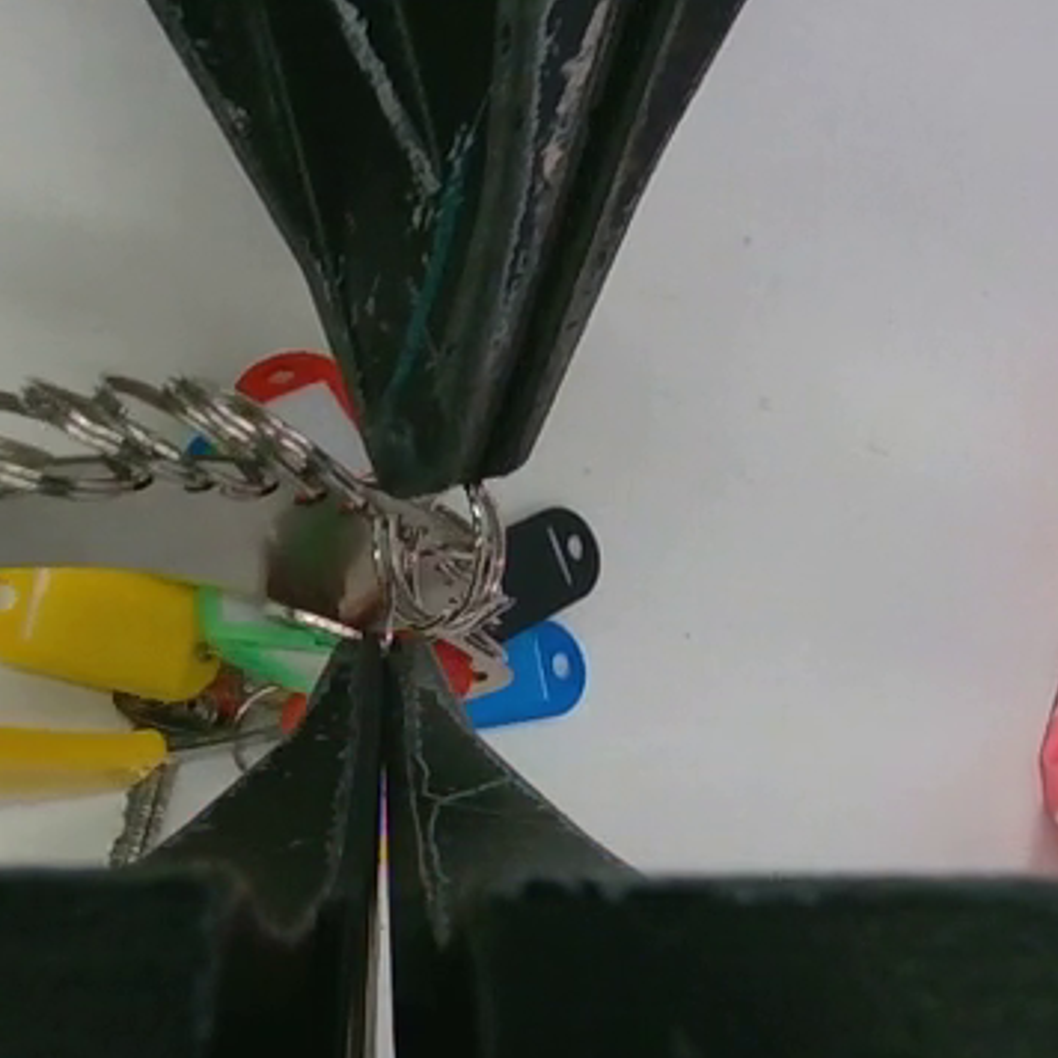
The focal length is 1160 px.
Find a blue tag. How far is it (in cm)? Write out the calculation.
Pixel: (542, 658)
Edge pixels: (517, 636), (531, 718)
Size in pixels = √((531 − 517)² + (718 − 636)²) = 83 px
Physical size ≈ 1.8 cm
Distance from the camera = focal length × physical size ÷ size in pixels = 1160 × 1.8 ÷ 83 = 25.2 cm
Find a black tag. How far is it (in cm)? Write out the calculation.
Pixel: (551, 548)
Edge pixels: (546, 620), (556, 508)
Size in pixels = √((556 − 546)² + (620 − 508)²) = 112 px
Physical size ≈ 2.6 cm
Distance from the camera = focal length × physical size ÷ size in pixels = 1160 × 2.6 ÷ 112 = 26.9 cm
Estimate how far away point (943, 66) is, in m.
0.346
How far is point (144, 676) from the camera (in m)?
0.166
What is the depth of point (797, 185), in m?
0.312
